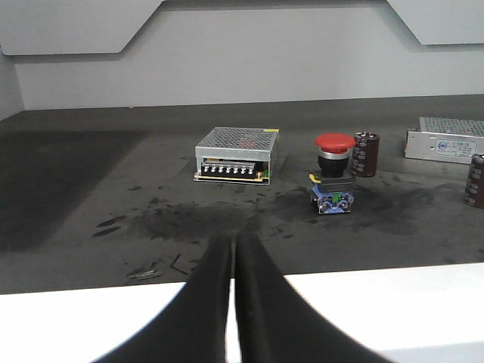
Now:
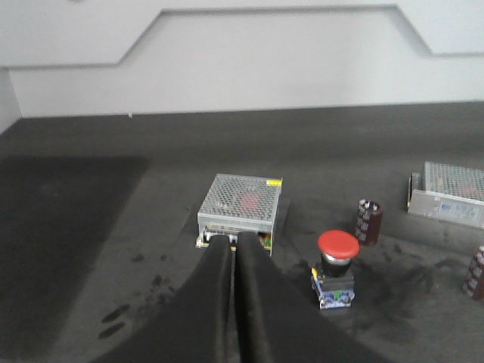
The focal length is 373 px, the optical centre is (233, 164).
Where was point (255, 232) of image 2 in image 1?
[253, 164]
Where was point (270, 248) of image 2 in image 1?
[268, 178]
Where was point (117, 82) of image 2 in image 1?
[119, 74]
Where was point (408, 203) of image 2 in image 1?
[405, 150]
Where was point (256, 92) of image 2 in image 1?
[254, 85]
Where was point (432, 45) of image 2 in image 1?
[420, 38]
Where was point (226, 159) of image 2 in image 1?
hidden
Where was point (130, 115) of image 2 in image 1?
[131, 107]
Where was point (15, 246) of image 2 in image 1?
[11, 183]
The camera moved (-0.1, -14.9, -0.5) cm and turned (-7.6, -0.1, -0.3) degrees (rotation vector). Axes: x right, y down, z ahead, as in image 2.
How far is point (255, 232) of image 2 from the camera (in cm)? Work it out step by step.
In image 1: (253, 164)
Lens distortion: small
With the camera's turn undone = (253, 164) rotated by (7.6, 0.1, 0.3) degrees = (254, 114)
Disparity in y = 114 - 232 = -118 px
Pixels from centre = 114 - 164 = -50 px
Depth = (focal length · move down - pixels from centre · move ahead) / disparity = (373 · (-14.9) - (-50) · (-0.5)) / (-118) = (-5557.7 - 25) / (-118) = -5582.7 / (-118) = 47.3 cm
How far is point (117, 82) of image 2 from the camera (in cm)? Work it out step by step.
In image 1: (119, 74)
Lens distortion: small
With the camera's turn undone = (119, 74) rotated by (7.6, 0.1, 0.3) degrees = (116, 19)
Disparity in y = 19 - 82 = -63 px
Pixels from centre = 19 - 164 = -145 px
Depth = (focal length · move down - pixels from centre · move ahead) / disparity = (373 · (-14.9) - (-145) · (-0.5)) / (-63) = (-5557.7 - 72.5) / (-63) = -5630.2 / (-63) = 89.4 cm
